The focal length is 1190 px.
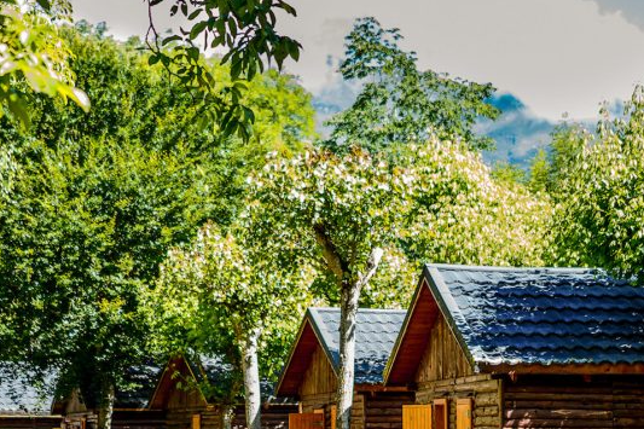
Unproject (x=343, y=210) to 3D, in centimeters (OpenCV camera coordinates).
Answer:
(39, -6, 2111)

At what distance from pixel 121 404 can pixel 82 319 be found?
3337 millimetres

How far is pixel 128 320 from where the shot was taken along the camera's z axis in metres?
36.3

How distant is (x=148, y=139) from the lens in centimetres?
4147

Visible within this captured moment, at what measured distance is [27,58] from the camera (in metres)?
6.00

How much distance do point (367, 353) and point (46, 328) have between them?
14.1 meters

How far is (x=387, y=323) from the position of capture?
27.0 metres

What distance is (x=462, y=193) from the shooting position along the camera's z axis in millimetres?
24682

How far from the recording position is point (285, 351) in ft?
105

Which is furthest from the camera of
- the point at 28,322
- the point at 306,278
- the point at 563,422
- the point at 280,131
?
the point at 280,131

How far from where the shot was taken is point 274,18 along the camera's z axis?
891 cm

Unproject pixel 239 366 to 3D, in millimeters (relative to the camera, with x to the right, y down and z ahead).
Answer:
(-2098, 3893, 30536)

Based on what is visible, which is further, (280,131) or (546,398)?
(280,131)

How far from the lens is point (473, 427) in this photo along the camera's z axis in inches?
777

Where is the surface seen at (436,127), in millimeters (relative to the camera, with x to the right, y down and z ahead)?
(4959, -3758, 51352)

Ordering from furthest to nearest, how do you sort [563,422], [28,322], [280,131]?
[280,131]
[28,322]
[563,422]

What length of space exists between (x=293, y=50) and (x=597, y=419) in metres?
11.9

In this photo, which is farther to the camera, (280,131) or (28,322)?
(280,131)

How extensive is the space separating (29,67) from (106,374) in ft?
105

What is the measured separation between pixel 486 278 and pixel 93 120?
2334cm

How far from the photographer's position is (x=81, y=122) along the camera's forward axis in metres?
41.2

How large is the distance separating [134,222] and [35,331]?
4.52 m

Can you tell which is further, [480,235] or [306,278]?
[480,235]
